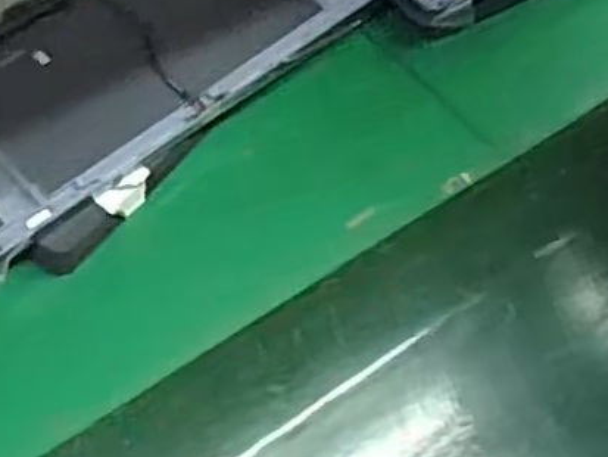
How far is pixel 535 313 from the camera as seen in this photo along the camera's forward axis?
17.09 inches

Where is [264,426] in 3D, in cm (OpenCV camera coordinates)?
(-1.7, 7.7, 38.0)

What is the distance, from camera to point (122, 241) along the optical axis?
0.432m

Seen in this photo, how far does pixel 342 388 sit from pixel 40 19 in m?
0.225

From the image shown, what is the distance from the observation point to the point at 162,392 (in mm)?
373

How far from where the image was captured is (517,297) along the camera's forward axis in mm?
437

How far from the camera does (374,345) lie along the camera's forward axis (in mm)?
404

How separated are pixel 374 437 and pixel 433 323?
5.5 centimetres

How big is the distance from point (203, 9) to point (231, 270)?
0.134m

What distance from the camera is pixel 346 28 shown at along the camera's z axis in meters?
0.474

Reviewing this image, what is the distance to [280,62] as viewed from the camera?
450mm

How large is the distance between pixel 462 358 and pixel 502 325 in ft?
0.087

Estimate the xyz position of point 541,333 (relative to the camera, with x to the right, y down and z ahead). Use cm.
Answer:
(9.5, 4.2, 43.0)

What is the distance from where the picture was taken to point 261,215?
45.4cm

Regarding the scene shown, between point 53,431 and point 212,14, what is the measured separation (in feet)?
0.711

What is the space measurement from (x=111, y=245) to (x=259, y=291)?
0.238 ft

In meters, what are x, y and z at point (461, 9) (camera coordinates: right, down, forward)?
(0.074, -0.106, 0.466)

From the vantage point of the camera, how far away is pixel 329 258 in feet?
1.486
